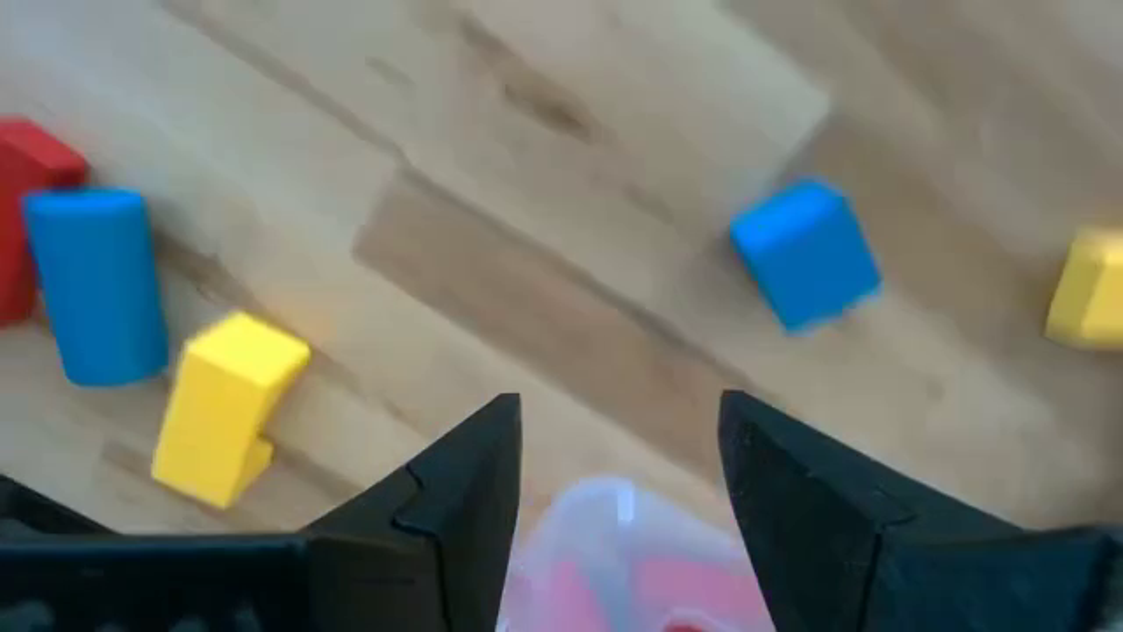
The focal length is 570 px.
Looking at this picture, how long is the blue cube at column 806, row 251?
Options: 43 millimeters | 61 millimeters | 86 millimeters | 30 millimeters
43 millimeters
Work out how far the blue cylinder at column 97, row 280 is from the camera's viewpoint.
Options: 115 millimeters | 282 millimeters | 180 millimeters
180 millimeters
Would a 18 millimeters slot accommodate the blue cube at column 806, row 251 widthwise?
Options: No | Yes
No
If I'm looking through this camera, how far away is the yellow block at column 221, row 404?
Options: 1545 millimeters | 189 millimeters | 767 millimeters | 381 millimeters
189 millimeters
